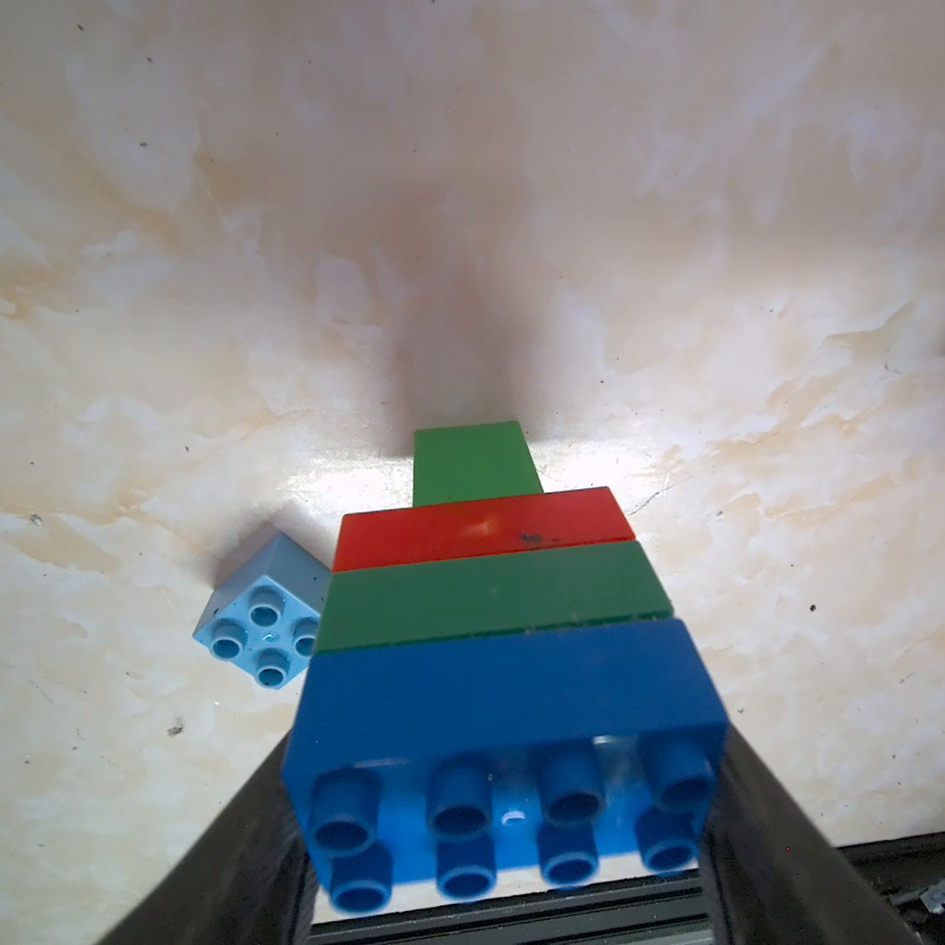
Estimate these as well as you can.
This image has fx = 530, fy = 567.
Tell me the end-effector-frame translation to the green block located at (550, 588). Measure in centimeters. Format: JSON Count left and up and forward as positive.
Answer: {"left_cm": -1.0, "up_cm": 2.3, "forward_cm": 1.6}
